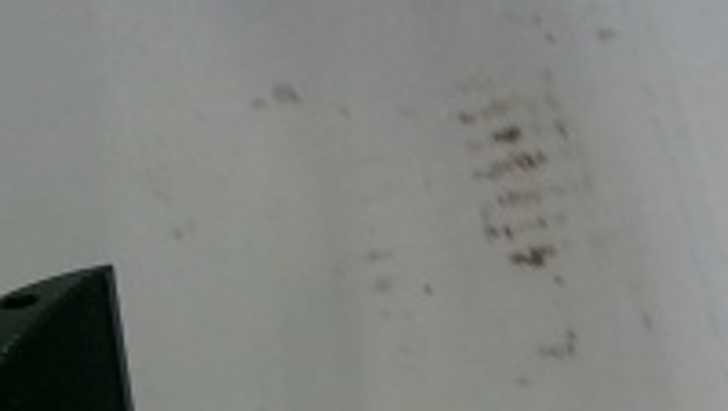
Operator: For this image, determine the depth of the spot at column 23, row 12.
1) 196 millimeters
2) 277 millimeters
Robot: 2
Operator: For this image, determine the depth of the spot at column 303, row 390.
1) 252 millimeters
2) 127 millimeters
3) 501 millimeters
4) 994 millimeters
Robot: 1
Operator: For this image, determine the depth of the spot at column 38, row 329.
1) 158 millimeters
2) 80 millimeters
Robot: 2
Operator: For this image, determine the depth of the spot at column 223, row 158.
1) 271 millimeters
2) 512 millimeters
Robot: 1
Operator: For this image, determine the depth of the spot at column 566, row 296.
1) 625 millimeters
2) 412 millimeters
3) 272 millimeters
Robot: 3
